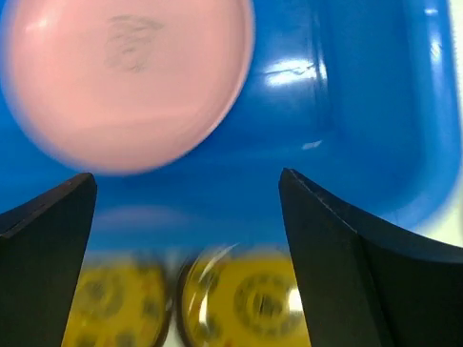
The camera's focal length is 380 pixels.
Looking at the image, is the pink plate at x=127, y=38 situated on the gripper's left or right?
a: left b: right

a

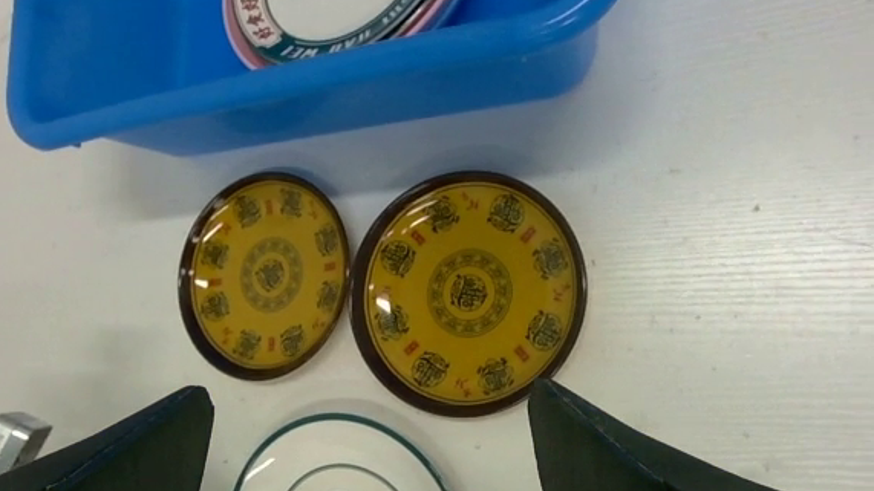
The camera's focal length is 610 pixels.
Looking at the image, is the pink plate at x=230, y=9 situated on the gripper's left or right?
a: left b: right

a

